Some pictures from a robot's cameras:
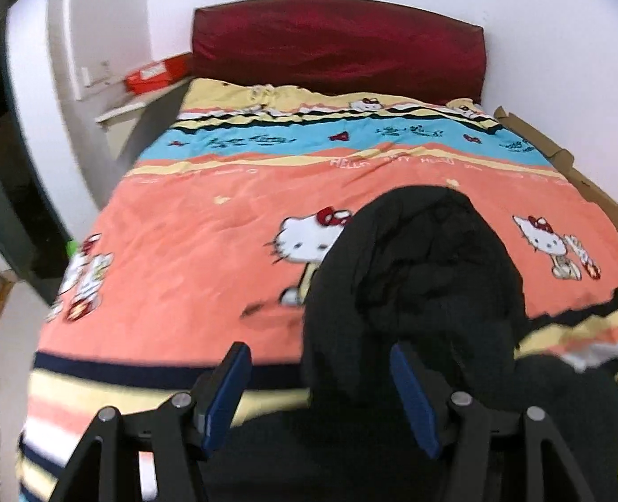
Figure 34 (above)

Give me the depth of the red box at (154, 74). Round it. 84 centimeters.
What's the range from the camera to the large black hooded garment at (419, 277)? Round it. 29 centimeters.
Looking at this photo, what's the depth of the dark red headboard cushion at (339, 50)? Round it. 97 centimeters.
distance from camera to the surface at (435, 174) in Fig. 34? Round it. 61 centimeters.
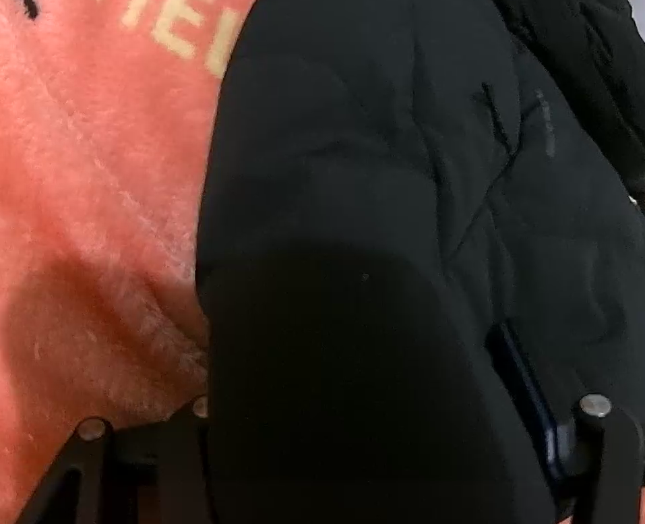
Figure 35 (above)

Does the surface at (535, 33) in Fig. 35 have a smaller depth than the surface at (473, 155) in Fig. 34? Yes.
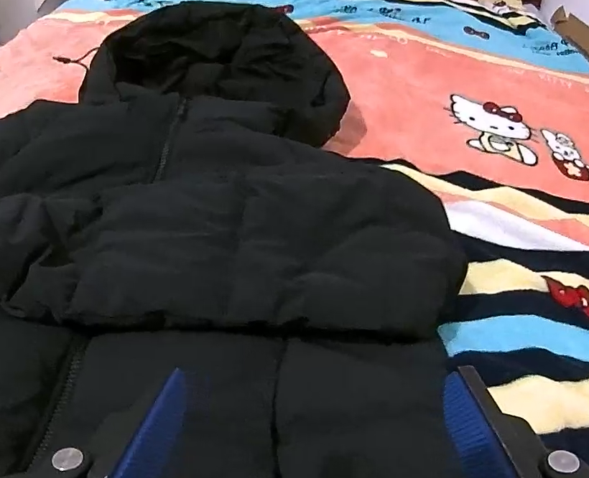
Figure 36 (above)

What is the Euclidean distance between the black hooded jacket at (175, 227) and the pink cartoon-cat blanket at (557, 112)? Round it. 75 centimeters.
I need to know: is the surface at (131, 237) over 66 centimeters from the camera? No.
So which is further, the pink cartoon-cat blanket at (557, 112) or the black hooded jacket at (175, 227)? The pink cartoon-cat blanket.
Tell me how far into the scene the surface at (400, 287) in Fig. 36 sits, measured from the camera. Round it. 29 centimeters.
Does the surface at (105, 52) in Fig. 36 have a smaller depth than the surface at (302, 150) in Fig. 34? Yes.
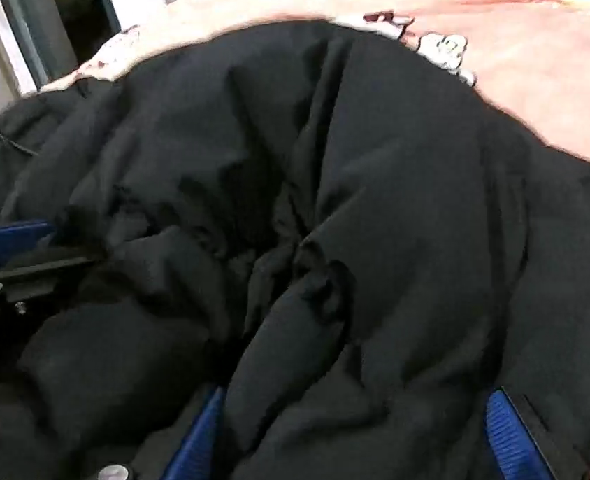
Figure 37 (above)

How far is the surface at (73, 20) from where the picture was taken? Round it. 201 centimeters.
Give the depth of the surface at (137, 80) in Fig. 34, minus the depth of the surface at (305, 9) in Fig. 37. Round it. 22 centimeters.
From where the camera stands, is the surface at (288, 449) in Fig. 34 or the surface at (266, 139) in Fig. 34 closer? The surface at (288, 449) in Fig. 34.
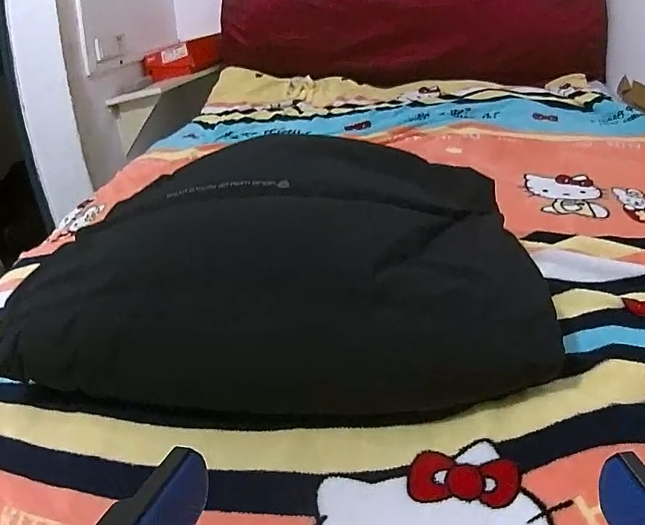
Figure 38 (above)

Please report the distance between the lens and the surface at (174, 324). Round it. 33 centimeters.
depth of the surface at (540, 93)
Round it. 129 centimeters.
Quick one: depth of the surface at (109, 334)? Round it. 34 centimeters.
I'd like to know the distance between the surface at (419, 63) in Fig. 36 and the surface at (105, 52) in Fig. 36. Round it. 60 centimeters.
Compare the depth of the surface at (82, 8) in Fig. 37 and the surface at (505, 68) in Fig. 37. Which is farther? The surface at (82, 8) in Fig. 37.
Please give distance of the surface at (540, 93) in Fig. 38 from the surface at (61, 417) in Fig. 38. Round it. 148 centimeters.
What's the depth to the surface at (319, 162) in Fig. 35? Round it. 9 centimeters.
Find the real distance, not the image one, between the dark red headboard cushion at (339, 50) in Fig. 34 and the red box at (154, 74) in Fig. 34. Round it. 80 centimeters.
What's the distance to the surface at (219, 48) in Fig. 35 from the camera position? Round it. 11 centimeters.
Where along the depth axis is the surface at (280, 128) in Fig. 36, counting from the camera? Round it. 46 centimeters.
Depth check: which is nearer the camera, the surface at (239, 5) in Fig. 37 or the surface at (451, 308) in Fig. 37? The surface at (451, 308) in Fig. 37.
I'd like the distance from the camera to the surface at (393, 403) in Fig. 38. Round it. 31 centimeters.
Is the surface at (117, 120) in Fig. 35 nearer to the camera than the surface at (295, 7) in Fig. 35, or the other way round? The surface at (117, 120) in Fig. 35.
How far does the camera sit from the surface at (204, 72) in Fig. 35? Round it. 10 centimeters.
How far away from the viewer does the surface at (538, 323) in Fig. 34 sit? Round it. 30 centimeters.
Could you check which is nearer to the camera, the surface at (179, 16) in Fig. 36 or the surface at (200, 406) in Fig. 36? The surface at (200, 406) in Fig. 36.
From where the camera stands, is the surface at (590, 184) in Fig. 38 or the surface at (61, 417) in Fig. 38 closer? The surface at (61, 417) in Fig. 38.
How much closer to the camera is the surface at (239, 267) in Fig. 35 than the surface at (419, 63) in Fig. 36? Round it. 71 centimeters.
